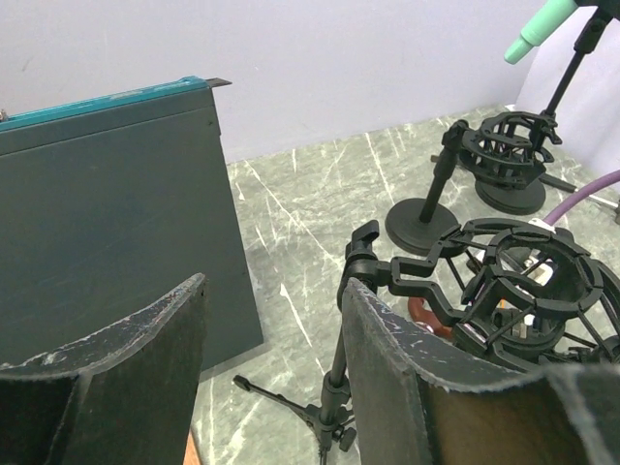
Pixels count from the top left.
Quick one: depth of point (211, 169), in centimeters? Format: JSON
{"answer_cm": 36.5}
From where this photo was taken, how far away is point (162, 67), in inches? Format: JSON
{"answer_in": 22.9}
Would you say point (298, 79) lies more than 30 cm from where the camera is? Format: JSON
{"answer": true}
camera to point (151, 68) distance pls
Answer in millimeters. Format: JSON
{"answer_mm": 576}
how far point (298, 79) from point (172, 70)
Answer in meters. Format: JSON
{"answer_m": 0.200}
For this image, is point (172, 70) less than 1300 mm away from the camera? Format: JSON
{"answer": true}
